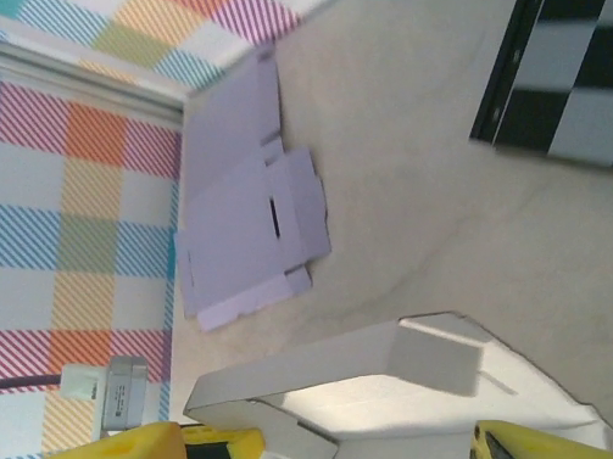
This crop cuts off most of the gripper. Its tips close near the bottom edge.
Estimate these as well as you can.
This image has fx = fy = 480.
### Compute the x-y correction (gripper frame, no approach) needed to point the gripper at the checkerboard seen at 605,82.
Right by 167 millimetres, then up by 46 millimetres

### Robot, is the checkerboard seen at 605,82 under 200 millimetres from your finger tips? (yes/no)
No

